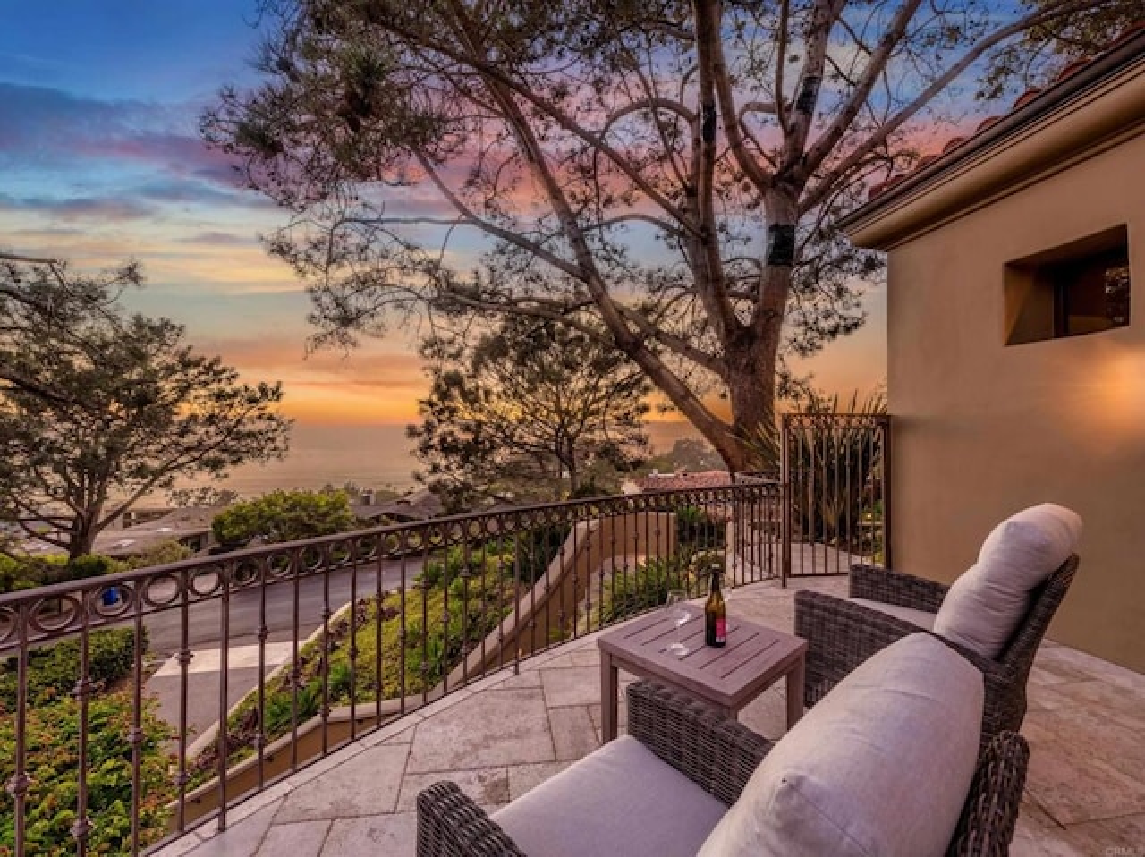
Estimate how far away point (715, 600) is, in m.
2.293
